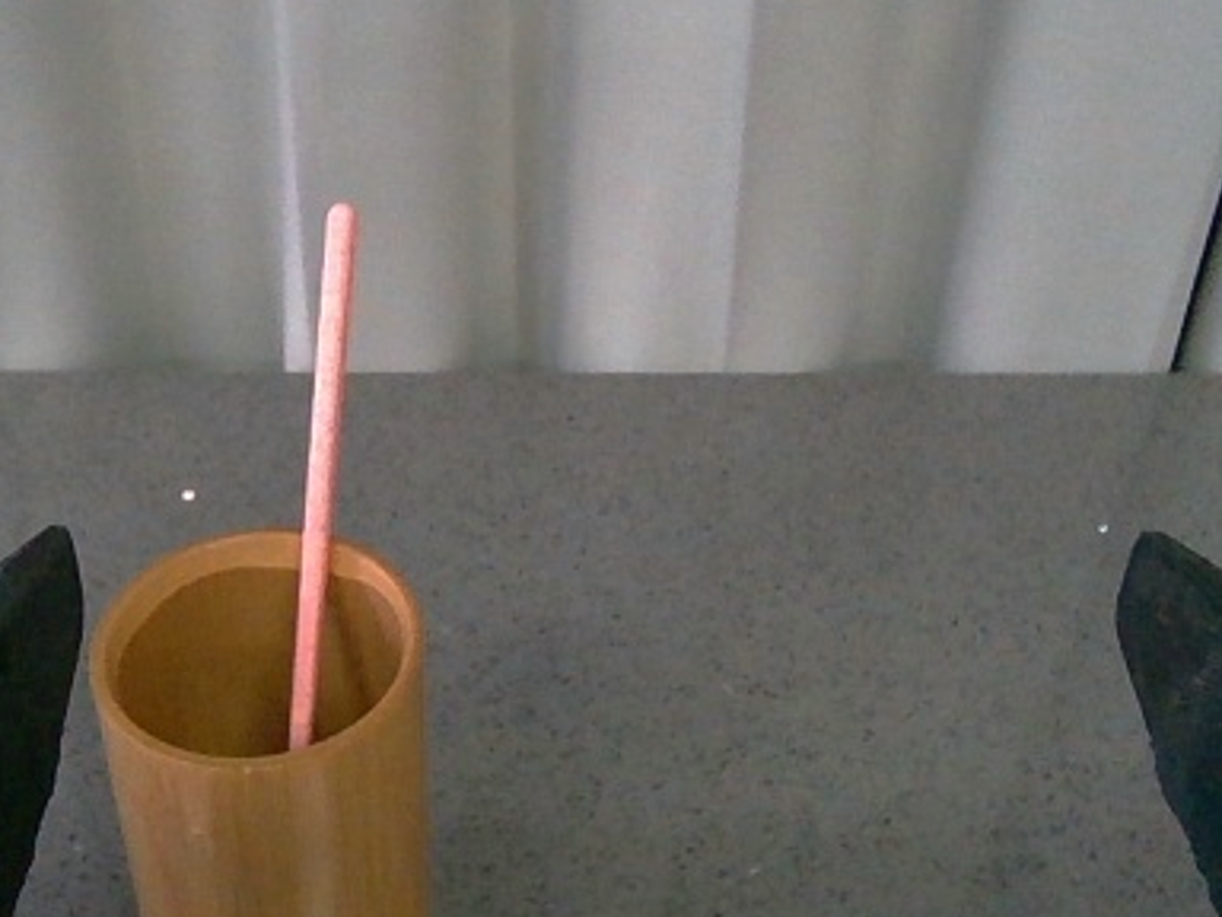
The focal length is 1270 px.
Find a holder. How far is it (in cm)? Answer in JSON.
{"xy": [262, 813], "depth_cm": 28.1}
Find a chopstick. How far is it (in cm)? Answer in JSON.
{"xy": [316, 460], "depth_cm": 32.1}
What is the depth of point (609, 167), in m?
0.590
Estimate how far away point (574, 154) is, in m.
0.594
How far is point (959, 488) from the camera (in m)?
0.558
